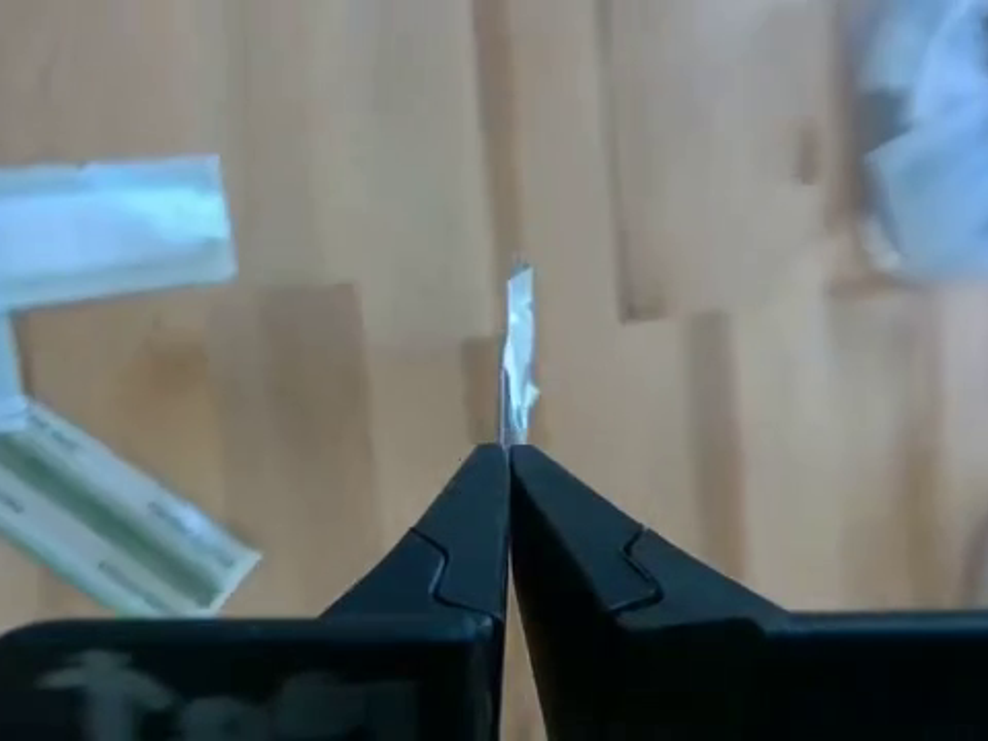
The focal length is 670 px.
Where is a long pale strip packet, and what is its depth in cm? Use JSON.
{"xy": [138, 548], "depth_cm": 18.1}
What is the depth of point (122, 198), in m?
0.177
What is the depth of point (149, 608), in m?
0.182
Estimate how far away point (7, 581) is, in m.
0.173
